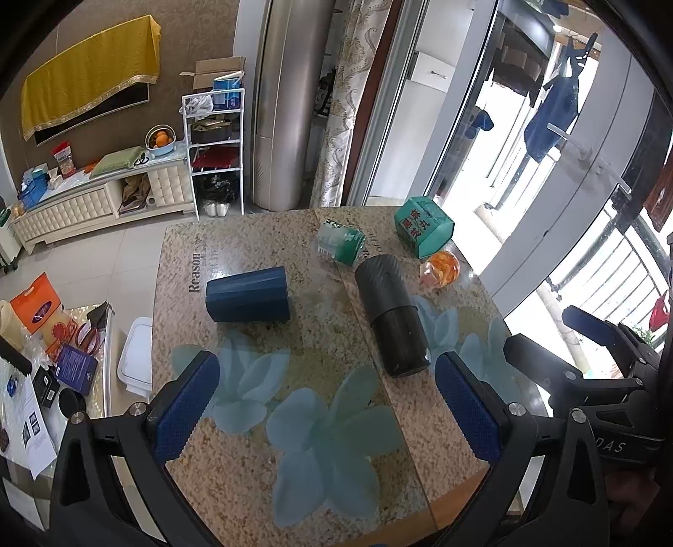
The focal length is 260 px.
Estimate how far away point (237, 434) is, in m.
0.272
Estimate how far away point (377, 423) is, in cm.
31.3
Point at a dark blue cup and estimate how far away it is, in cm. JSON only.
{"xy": [248, 295], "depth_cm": 33.1}
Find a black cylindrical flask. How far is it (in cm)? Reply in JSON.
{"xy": [391, 320], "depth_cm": 34.6}
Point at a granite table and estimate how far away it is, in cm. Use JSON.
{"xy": [320, 421], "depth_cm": 30.4}
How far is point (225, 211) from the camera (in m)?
1.550
